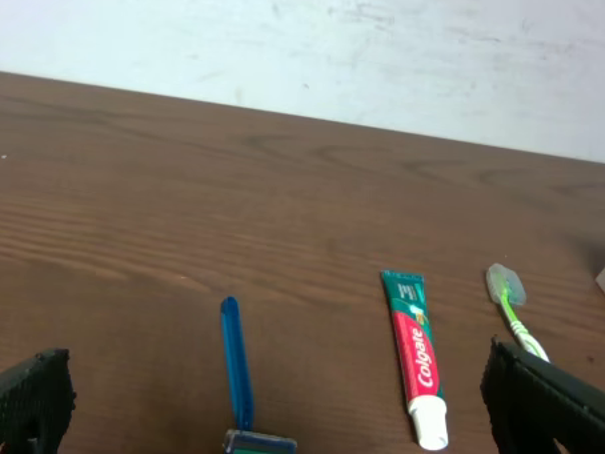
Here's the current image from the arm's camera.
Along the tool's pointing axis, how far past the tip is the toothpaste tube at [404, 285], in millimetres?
209mm

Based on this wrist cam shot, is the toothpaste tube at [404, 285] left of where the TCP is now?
No

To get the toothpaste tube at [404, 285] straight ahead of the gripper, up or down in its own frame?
Down

